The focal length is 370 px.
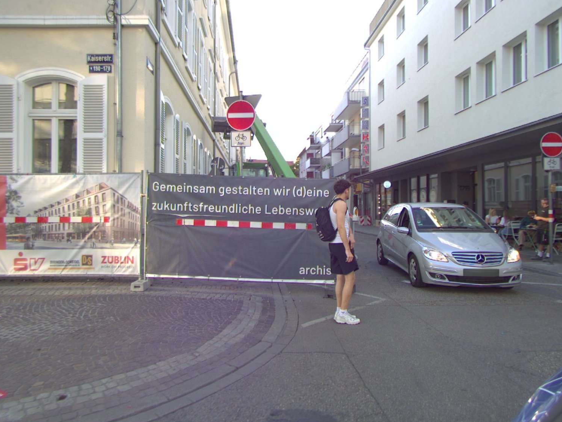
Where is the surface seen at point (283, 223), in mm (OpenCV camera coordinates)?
(40, 209, 6562)

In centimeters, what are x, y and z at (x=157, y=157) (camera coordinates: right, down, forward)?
(-263, -110, 776)

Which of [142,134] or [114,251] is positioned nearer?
[114,251]

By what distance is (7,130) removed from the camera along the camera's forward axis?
6.80 meters

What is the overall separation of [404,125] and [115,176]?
21.7 meters

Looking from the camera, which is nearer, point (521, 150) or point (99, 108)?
point (99, 108)

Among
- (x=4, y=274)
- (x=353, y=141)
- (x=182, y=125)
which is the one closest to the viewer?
(x=4, y=274)

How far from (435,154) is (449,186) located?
3.14 metres

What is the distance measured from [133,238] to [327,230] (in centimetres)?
354

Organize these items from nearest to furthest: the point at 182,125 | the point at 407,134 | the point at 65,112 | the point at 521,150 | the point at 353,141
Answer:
the point at 65,112, the point at 182,125, the point at 521,150, the point at 407,134, the point at 353,141

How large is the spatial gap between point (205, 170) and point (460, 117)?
461 inches

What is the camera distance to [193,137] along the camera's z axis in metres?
12.6

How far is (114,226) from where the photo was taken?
6436 millimetres

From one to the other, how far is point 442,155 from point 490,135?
3853 mm

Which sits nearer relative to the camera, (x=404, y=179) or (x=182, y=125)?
(x=182, y=125)

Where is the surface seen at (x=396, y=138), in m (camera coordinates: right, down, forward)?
(7.51, -4.54, 25.09)

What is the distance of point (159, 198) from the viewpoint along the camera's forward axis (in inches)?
253

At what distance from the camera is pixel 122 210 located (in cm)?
650

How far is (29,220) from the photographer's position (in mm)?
6326

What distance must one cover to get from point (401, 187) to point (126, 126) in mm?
20720

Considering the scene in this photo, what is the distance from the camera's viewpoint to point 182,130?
1075 cm

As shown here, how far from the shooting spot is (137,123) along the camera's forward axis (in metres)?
7.03

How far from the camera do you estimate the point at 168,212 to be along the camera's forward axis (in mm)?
6439
